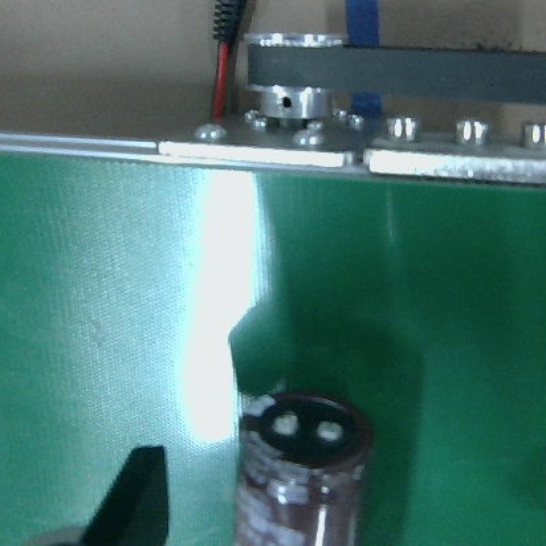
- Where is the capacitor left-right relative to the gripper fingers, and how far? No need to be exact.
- Left 0.01m
